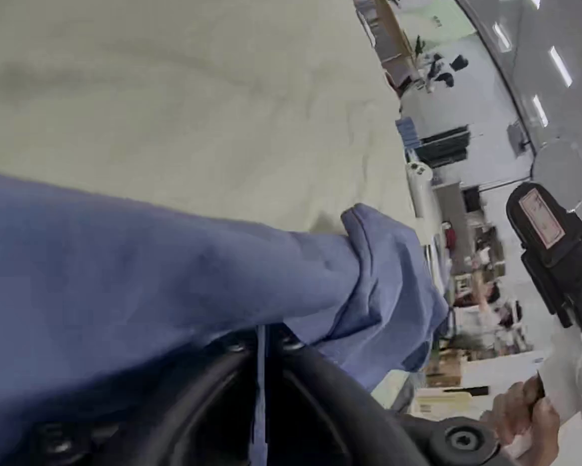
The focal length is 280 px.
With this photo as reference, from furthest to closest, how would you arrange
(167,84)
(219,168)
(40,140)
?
1. (219,168)
2. (167,84)
3. (40,140)

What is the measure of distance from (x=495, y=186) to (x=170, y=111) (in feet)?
19.179

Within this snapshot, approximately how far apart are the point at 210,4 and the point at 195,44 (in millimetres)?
42

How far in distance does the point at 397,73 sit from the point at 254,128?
469.1 cm

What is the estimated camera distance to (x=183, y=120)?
0.099m

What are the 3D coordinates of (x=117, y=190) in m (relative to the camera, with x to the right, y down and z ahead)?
(-0.052, -0.012, 0.075)

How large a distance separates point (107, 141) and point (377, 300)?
152 mm

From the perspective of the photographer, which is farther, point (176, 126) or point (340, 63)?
point (340, 63)

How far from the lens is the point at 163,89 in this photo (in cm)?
9.1

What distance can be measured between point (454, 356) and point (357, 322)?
14.957 feet

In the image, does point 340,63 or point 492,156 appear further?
point 492,156

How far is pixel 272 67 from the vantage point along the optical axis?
166 mm

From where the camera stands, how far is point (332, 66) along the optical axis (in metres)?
0.288

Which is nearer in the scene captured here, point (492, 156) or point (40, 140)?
point (40, 140)

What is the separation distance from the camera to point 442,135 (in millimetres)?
4541

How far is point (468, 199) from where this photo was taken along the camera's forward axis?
4.663m

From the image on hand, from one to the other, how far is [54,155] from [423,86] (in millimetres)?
4391

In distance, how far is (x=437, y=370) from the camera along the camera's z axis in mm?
3657

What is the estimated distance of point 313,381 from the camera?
79 millimetres

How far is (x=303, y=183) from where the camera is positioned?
0.572 ft

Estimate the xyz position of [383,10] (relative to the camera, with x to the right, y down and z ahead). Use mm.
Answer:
(659, -1405, 1421)

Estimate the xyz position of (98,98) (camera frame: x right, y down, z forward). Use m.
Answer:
(-0.060, -0.041, 0.068)

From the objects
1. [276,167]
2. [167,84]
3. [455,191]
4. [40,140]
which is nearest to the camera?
[40,140]
